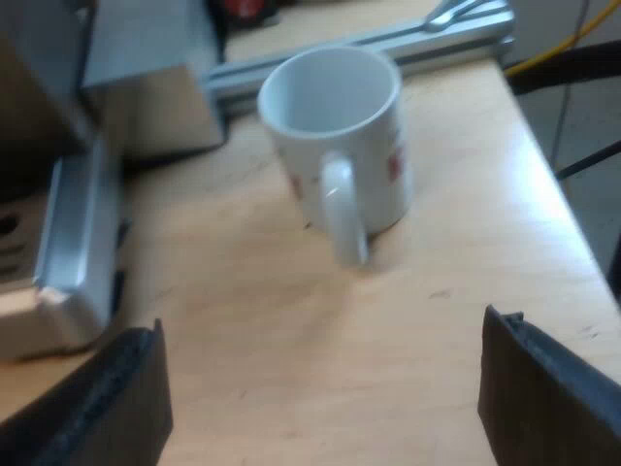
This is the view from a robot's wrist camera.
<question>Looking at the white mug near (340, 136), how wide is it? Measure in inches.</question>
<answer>2.7 in wide.</answer>
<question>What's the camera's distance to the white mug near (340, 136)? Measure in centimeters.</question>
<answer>Around 30.8 cm.</answer>
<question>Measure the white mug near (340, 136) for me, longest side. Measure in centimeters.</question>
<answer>Probably 11.7 cm.</answer>
